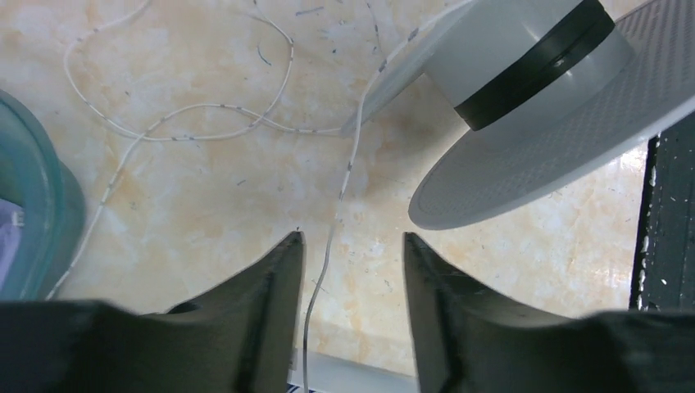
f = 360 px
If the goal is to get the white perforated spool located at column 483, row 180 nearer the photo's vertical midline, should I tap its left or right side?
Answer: Right.
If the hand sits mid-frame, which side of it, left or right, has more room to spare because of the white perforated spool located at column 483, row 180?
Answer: Left.
